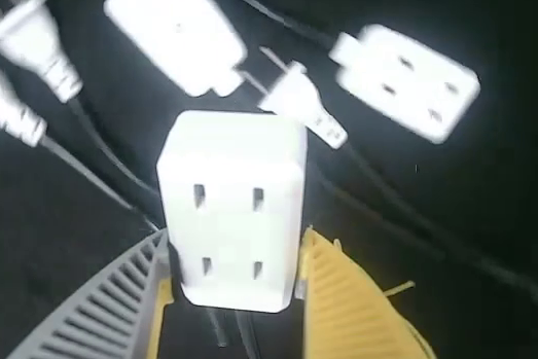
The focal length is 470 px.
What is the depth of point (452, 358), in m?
0.245
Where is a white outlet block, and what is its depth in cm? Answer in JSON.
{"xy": [231, 217], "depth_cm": 11.3}
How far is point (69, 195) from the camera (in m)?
0.210
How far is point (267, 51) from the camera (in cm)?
18.6
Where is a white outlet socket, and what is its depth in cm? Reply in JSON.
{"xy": [406, 83], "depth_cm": 18.5}
